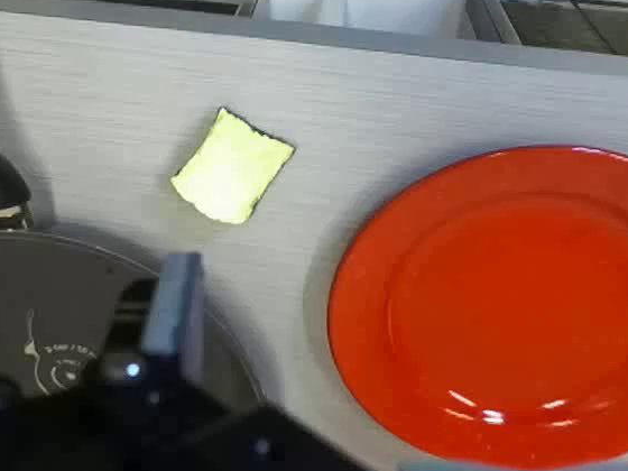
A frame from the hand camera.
- Estimate how far the surface at <566, 238> lies from the yellow sponge at <233, 167> in the physical scene.
- 215 mm.
- Looking at this photo, what's the depth of the yellow sponge at <233, 167>?
- 509 mm.
- What's the camera's distance to the surface at <291, 135>?
- 514 mm.
- Looking at this photo, what's the depth of the surface at <428, 455>?
- 642 mm.
- In this photo, does the surface at <66, 222> lie less than 1000 mm from the point the shot was taken from? True or false?
- True.
- Give me the depth of the surface at <293, 190>.
- 534 mm.
- the depth at the surface at <9, 320>?
- 599 mm.
